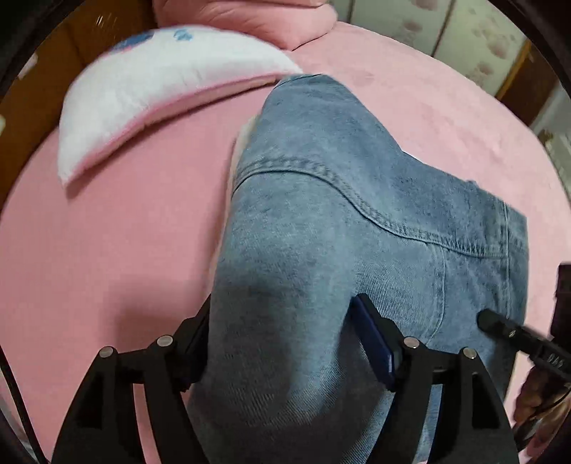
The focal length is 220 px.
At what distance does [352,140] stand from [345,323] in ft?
0.391

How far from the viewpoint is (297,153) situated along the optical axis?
0.378ft

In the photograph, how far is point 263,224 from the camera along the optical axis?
3.90 inches

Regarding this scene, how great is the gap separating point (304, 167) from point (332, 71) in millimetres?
340

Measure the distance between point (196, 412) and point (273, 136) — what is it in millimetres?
155

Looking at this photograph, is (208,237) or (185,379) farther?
(208,237)

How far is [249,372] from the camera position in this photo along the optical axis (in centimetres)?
7.6

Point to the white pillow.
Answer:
[161,93]

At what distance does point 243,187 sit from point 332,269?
6.1cm

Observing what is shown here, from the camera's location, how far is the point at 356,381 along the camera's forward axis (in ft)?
0.290

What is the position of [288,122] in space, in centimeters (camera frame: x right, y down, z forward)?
(0.3, -8.0, 13.2)

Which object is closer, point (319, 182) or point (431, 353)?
point (431, 353)

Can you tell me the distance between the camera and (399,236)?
135mm

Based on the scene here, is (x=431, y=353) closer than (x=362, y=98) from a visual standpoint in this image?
Yes

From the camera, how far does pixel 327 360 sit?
8.7 cm

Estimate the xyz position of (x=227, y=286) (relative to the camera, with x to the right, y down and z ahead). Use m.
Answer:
(-0.024, 0.019, 0.091)

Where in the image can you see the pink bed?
(107, 250)

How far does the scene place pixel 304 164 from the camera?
11.2 cm

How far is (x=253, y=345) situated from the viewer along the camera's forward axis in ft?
0.262
